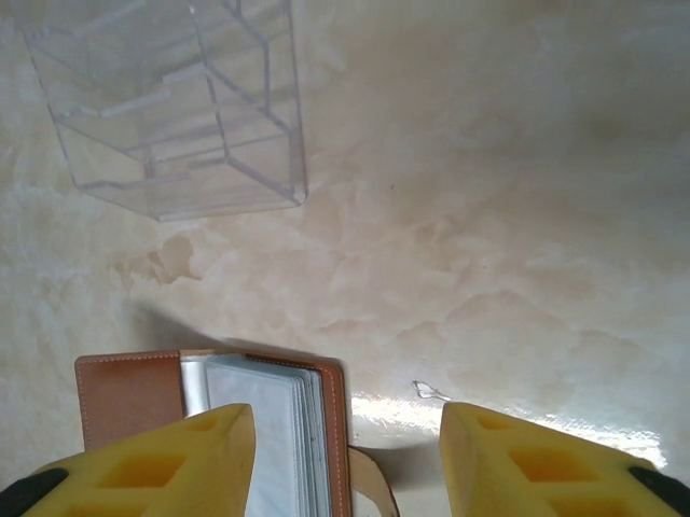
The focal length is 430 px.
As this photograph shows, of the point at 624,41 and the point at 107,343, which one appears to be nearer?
the point at 624,41

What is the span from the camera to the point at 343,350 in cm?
19.9

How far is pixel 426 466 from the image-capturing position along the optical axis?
186 mm

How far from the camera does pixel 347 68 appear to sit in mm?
178

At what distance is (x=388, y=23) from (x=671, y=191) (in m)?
0.117

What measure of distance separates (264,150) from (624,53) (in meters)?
0.146

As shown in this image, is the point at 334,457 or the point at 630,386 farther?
the point at 334,457

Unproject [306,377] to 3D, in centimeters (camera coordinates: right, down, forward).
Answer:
(-1.8, 5.4, 20.0)

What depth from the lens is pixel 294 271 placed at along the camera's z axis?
8.11 inches

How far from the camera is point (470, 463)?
7.3 cm

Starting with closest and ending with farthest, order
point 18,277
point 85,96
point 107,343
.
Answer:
point 85,96 → point 107,343 → point 18,277

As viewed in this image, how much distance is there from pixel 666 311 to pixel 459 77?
10.7 cm

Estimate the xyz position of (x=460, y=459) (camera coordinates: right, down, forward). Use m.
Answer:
(0.022, 0.037, 0.078)

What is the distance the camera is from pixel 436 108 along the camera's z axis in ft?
0.534

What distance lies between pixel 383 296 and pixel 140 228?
0.163 m

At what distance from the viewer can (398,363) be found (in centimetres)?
18.6

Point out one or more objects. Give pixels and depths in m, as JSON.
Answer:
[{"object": "card holder", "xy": [127, 396], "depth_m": 0.232}]

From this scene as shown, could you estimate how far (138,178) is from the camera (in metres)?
0.252
